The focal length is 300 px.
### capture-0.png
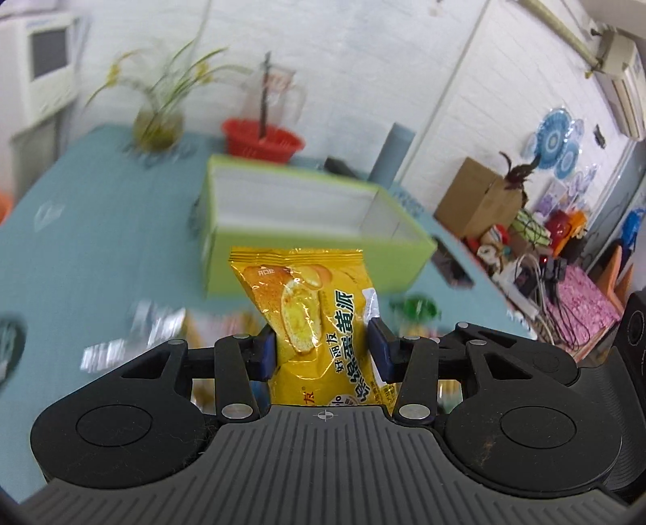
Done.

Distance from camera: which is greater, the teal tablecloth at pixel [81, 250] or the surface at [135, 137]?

the surface at [135, 137]

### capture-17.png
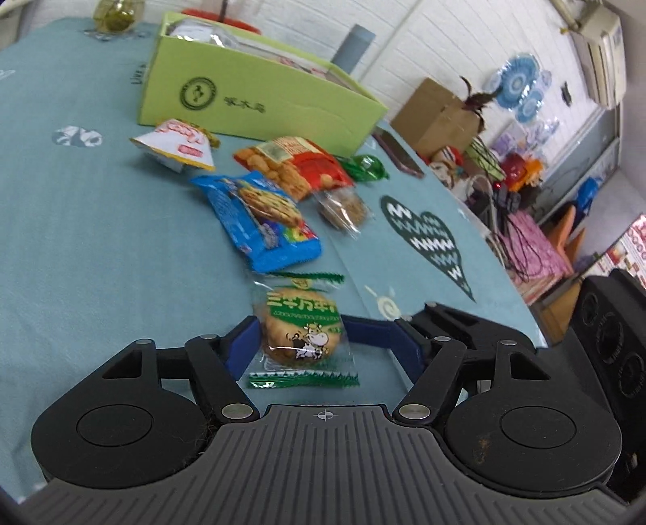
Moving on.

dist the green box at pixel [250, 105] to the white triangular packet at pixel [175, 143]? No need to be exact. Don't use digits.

four inches

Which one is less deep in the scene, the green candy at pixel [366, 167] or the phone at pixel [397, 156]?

the green candy

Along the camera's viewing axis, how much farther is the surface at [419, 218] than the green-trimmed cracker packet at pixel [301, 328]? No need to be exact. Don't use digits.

ten inches

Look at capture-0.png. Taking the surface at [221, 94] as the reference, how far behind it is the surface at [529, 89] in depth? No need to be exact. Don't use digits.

eight inches

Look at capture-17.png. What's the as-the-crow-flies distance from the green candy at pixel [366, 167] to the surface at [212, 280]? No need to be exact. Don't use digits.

ten inches

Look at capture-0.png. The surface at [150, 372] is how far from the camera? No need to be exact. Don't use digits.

three inches

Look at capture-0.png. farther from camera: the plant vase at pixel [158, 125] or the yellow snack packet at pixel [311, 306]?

the plant vase

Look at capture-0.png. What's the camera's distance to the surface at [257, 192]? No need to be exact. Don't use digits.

sixteen inches

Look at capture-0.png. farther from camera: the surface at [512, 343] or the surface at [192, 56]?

the surface at [192, 56]

